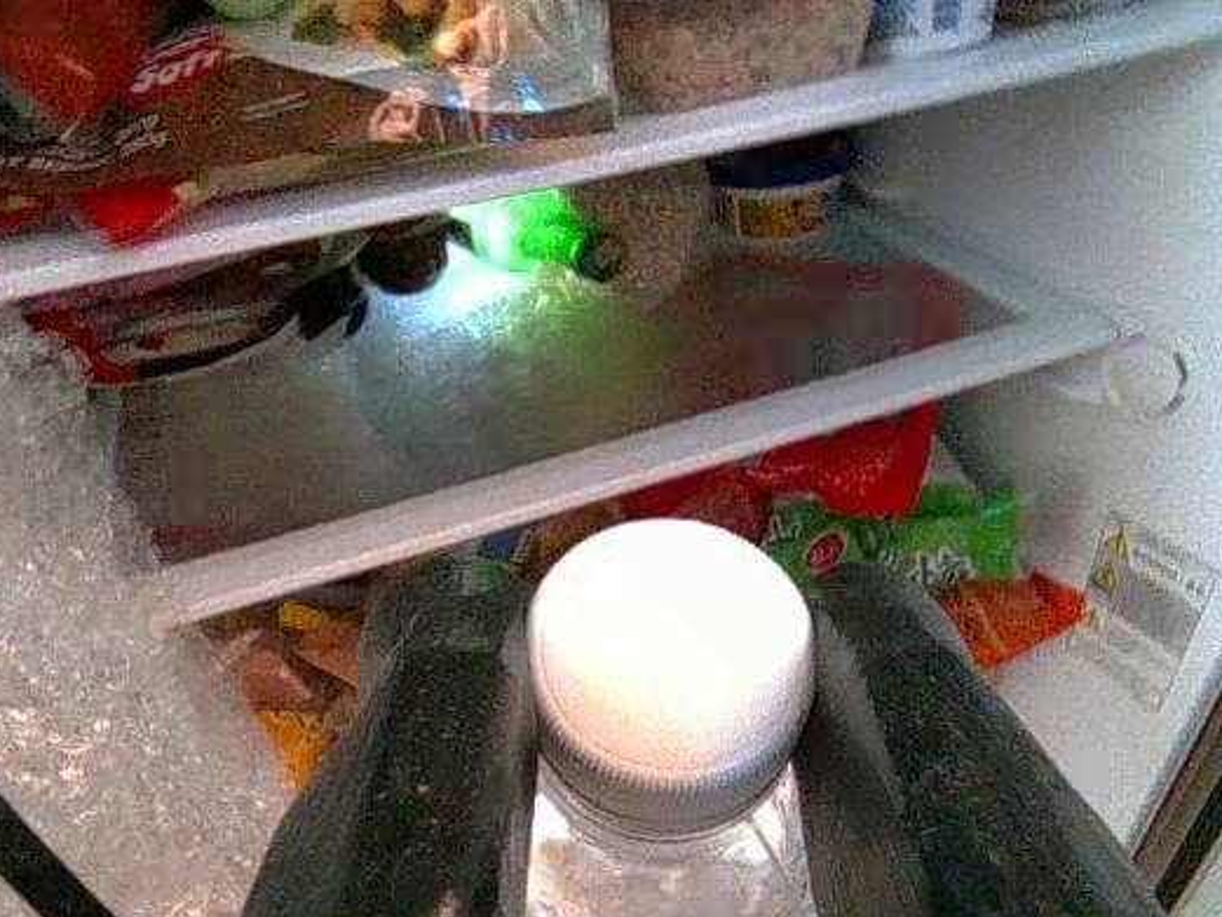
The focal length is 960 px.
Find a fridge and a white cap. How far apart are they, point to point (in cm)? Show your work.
Fridge: pixel (1112, 174), depth ≈ 39.4 cm
White cap: pixel (669, 634), depth ≈ 8.5 cm
Difference in the image plane ≈ 26.7 cm
Depth difference = 39.4 - 8.5 = 30.9 cm
Total distance = √(difference in the image plane² + depth difference²) = √(26.7² + 30.9²) = 40.8 cm
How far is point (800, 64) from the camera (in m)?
0.315
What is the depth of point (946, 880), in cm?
5.9
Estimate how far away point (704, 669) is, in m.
0.082
